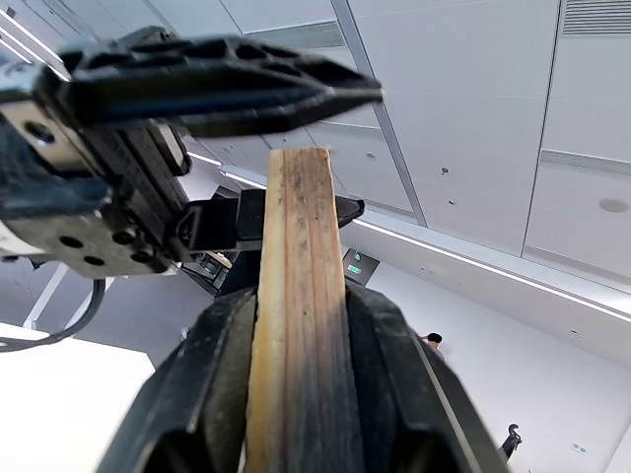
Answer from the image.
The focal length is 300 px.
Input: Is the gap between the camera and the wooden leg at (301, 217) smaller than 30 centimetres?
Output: yes
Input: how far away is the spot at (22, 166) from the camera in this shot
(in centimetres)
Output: around 9.5 centimetres
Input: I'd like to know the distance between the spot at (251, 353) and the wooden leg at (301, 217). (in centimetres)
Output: around 5.0 centimetres
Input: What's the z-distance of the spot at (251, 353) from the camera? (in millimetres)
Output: around 80 millimetres
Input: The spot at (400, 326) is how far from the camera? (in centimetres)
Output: around 7.0 centimetres
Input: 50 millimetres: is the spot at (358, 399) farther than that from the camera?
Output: yes
